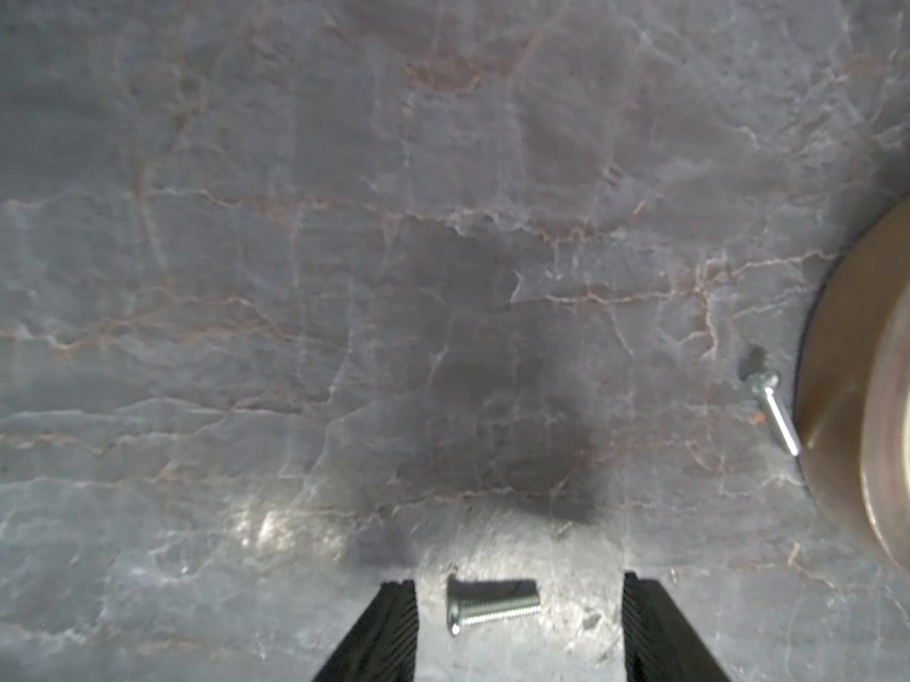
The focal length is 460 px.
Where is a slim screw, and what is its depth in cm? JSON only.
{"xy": [762, 381], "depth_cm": 10.6}
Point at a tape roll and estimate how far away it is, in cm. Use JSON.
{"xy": [898, 279], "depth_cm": 9.4}
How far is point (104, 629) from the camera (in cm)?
9.8
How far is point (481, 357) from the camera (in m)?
0.100
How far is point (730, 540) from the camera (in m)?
0.116
